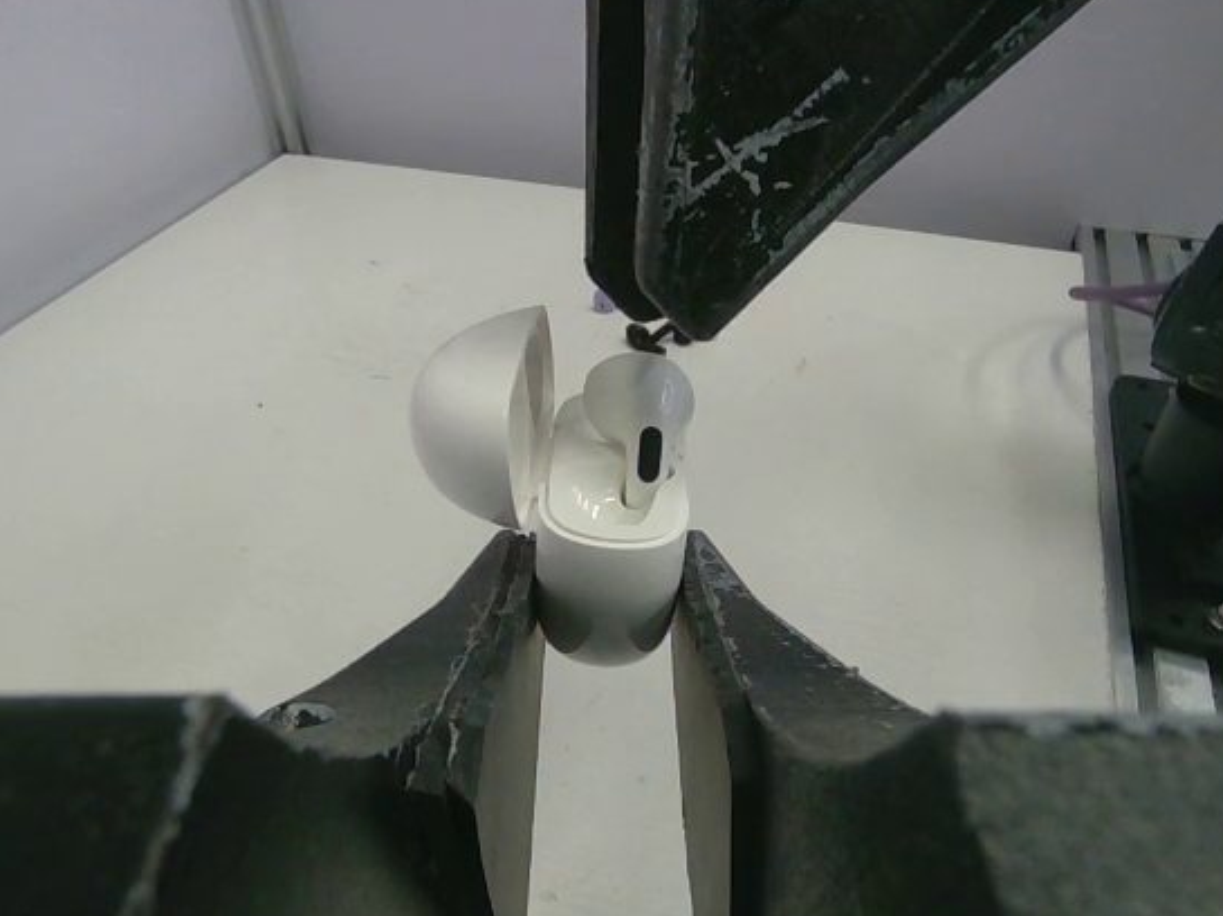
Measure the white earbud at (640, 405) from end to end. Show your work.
Real span ≈ 1.9 cm
Edges: (619, 354), (670, 474)
Apparent span = √((670 − 619)² + (474 − 354)²) = 130 px
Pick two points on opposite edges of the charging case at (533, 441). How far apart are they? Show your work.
Real span ≈ 4.9 cm
Edges: (456, 335), (668, 625)
Apparent span = √((668 − 456)² + (625 − 335)²) = 359 px
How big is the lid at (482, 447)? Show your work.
Real span ≈ 2.7 cm
Edges: (482, 322), (482, 517)
Apparent span = 517 − 322 = 195 px
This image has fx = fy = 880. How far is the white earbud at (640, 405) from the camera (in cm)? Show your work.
Distance from the camera = focal length × real span / apparent span = 880 × 1.9 / 130 = 12.9 cm
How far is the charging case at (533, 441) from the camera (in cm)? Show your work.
Distance from the camera = focal length × real span / apparent span = 880 × 4.9 / 359 = 12.0 cm
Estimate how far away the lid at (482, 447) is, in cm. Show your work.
Distance from the camera = focal length × real span / apparent span = 880 × 2.7 / 195 = 12.2 cm
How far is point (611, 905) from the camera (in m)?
0.305
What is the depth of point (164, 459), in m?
0.498
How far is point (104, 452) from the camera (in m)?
0.504
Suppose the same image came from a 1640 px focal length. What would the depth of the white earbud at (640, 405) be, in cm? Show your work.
Distance from the camera = focal length × real span / apparent span = 1640 × 1.9 / 130 = 24.0 cm
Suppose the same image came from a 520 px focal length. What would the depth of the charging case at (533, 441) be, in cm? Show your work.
Distance from the camera = focal length × real span / apparent span = 520 × 4.9 / 359 = 7.1 cm
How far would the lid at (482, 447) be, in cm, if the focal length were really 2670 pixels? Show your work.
Distance from the camera = focal length × real span / apparent span = 2670 × 2.7 / 195 = 37.0 cm
